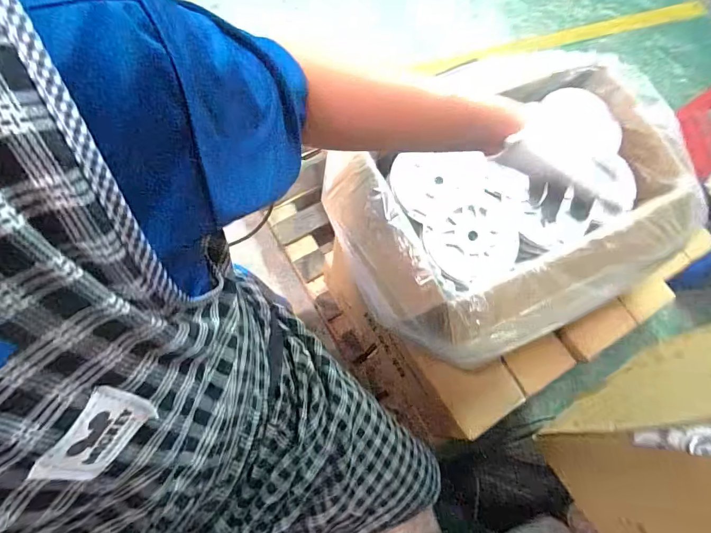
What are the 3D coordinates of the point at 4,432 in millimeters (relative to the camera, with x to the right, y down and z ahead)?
(-130, 62, 152)

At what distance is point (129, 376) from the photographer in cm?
18.5

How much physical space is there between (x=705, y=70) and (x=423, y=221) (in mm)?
1761

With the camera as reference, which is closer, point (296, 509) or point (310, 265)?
point (296, 509)

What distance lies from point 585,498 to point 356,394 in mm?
322

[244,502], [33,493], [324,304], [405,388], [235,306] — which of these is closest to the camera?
[33,493]

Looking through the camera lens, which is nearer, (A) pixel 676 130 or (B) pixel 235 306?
(B) pixel 235 306

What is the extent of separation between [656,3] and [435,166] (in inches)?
78.17

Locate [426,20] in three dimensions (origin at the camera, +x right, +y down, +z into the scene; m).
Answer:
(0.322, -1.111, 1.845)

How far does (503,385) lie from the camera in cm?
68.4

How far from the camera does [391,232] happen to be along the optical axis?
53.9cm

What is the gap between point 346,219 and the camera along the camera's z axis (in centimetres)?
61.6

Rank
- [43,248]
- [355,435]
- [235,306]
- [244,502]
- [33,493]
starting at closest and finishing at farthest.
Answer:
[43,248] → [33,493] → [235,306] → [244,502] → [355,435]

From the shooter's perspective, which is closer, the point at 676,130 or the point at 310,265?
the point at 676,130

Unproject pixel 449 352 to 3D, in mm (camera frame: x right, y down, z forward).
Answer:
(137, 125, 592)

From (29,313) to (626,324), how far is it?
827 millimetres

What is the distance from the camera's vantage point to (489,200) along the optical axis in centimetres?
59.7

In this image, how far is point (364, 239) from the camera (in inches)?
23.18

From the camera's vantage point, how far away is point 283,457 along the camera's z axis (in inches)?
18.34

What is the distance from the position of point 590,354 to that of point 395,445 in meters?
0.401

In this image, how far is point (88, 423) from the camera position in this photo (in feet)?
0.579

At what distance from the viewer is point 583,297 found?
59.9 cm

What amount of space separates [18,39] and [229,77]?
12.4 cm
